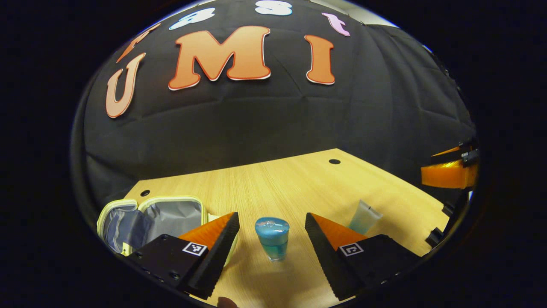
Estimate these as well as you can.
The camera is separated from the spot at pixel (354, 142) by 0.771 meters.
The estimated distance from the spot at pixel (291, 154) to the spot at pixel (330, 170) is 0.220 meters.
The camera is separated from the spot at pixel (330, 170) by 0.516 meters.
In this image, the depth of the spot at pixel (371, 157) is roughly 0.840 meters.
The depth of the spot at pixel (185, 156) is 0.510 meters.
In this photo, of the spot at pixel (257, 256) and the spot at pixel (341, 103), the one closer to the camera is the spot at pixel (257, 256).
